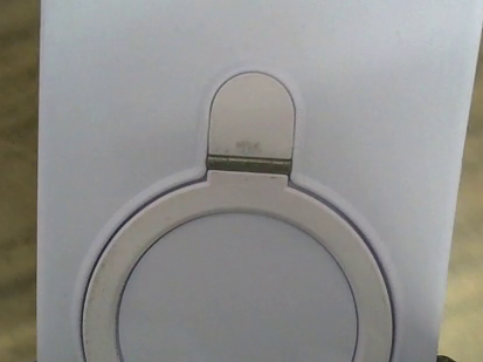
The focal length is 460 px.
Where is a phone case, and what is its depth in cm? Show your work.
Position in the image: (259, 169)
Endpoints: (39, 215), (453, 215)
Size in pixels = 453 − 39 = 414 px
Real size ≈ 7.4 cm
Depth = focal length × real size / size in pixels = 460 × 7.4 / 414 = 8.2 cm
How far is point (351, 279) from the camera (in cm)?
8.0
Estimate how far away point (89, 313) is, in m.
0.082
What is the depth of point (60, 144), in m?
0.080
